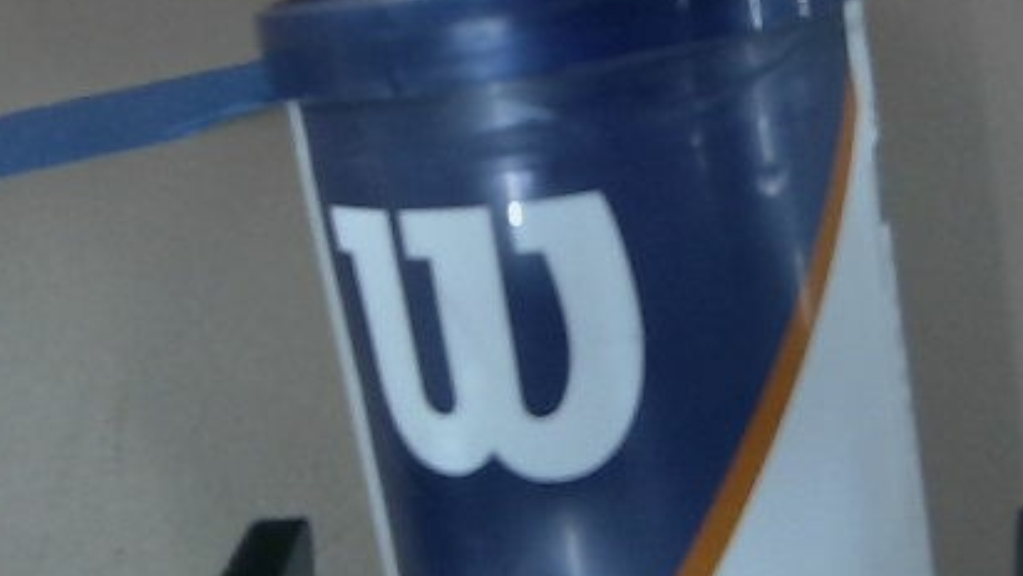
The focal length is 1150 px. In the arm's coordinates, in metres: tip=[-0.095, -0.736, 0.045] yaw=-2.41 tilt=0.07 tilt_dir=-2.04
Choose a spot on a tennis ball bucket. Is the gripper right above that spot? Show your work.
Tennis ball bucket: at (592, 346)
Going straight down, the gripper lands at: (657, 540)
Error right in the image ≈ -0.011 m
Error up in the image ≈ 0.034 m
Image right, in the arm's axes = (cos(yaw), sin(yaw)) = (cos(-2.41), sin(-2.41)) = (-0.744, -0.668)
Image up, in the arm's axes = (-sin(yaw), cos(yaw)) = (0.668, -0.744)
Move = error right × image right + error up × image up = -0.011 × (-0.744, -0.668) + 0.034 × (0.668, -0.744) = (0.031, -0.018) m
Goal = tip + move = (-0.095, -0.736) + (0.031, -0.018) = (-0.064, -0.754) m
Length of the move = √(0.031² + (-0.018)²) = 0.036 m
Lined up (within 0.02 m)? 0.036 ≥ 0.02, so no
